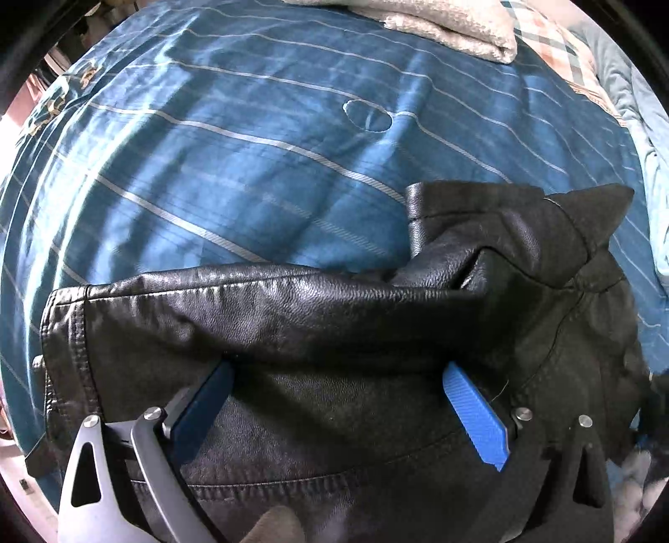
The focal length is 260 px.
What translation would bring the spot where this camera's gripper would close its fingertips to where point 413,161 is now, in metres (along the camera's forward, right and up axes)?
(0.006, 0.045, 0.105)

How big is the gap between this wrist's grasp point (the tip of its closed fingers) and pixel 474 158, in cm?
15.2

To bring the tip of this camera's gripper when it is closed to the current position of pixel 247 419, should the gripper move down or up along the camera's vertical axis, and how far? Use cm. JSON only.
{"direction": "down", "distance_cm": 3.0}

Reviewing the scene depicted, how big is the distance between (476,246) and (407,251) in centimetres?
3.6

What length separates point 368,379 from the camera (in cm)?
10.7

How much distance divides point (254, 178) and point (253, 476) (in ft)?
0.497

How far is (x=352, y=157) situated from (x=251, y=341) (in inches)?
4.31

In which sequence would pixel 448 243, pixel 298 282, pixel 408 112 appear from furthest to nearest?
pixel 408 112, pixel 448 243, pixel 298 282

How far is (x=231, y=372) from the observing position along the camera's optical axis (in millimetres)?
102

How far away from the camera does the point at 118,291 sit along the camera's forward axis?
0.089 metres

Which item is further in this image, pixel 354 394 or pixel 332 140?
pixel 332 140

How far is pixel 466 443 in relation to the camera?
0.104 m

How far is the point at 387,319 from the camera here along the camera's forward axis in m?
0.094

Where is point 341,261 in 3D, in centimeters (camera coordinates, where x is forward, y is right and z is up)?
(12.2, 0.2, 0.9)

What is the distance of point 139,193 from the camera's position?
11.6cm

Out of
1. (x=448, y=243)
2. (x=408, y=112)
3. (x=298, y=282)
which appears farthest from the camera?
(x=408, y=112)

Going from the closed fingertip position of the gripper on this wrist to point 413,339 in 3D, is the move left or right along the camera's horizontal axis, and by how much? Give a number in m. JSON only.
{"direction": "right", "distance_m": 0.031}

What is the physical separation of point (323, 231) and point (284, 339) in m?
0.056

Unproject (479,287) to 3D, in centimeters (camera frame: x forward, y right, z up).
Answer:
(10.0, 6.2, -0.4)

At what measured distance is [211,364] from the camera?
0.309 ft

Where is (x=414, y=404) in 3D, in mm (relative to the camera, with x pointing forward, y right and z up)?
(107, 36, -59)

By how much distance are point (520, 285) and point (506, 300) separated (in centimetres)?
1.2

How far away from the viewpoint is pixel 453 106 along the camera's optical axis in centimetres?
15.3

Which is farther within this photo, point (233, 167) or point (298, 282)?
point (233, 167)

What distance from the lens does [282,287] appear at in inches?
3.52

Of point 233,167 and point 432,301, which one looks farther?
point 233,167

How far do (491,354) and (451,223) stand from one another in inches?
2.84
